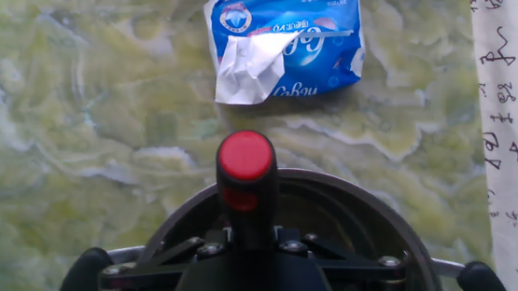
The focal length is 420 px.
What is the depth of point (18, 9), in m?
0.426
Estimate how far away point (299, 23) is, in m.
0.394
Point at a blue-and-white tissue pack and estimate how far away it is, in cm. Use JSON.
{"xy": [287, 42], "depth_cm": 38.6}
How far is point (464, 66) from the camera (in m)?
0.440
